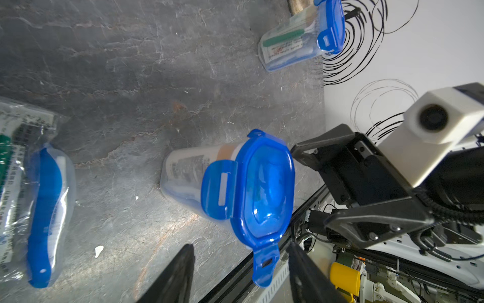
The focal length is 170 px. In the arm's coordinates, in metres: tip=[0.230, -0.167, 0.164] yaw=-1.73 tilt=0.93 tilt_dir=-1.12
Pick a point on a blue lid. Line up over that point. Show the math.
Blue lid: at (254, 201)
Going straight down, the gripper lands at: (143, 200)
Gap right in the picture ≈ 0.024 m
Gap up in the picture ≈ 0.019 m
Picture right, in the arm's axes = (cos(yaw), sin(yaw)) = (cos(-1.73), sin(-1.73)) = (-0.159, -0.987)
Picture up, in the arm's axes = (-sin(yaw), cos(yaw)) = (0.987, -0.159)
Move = gap right × picture right + gap up × picture up = 0.024 × (-0.159, -0.987) + 0.019 × (0.987, -0.159) = (0.015, -0.027) m
Target = tip + move = (0.230, -0.167) + (0.015, -0.027) = (0.245, -0.194) m
Distance to move = √(0.015² + (-0.027)²) = 0.031 m
Lined up to begin with (within 0.02 m)? 0.031 ≥ 0.02, so no
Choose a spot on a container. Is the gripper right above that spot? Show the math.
Container: at (311, 35)
Going straight down, the gripper lands at: (143, 200)
Gap right in the picture ≈ 0.222 m
Gap up in the picture ≈ 0.240 m
Picture right, in the arm's axes = (cos(yaw), sin(yaw)) = (cos(-1.73), sin(-1.73)) = (-0.159, -0.987)
Picture up, in the arm's axes = (-sin(yaw), cos(yaw)) = (0.987, -0.159)
Move = gap right × picture right + gap up × picture up = 0.222 × (-0.159, -0.987) + 0.240 × (0.987, -0.159) = (0.202, -0.257) m
Target = tip + move = (0.230, -0.167) + (0.202, -0.257) = (0.432, -0.424) m
Distance to move = √(0.202² + (-0.257)²) = 0.327 m
Lined up (within 0.02 m)? 0.327 ≥ 0.02, so no
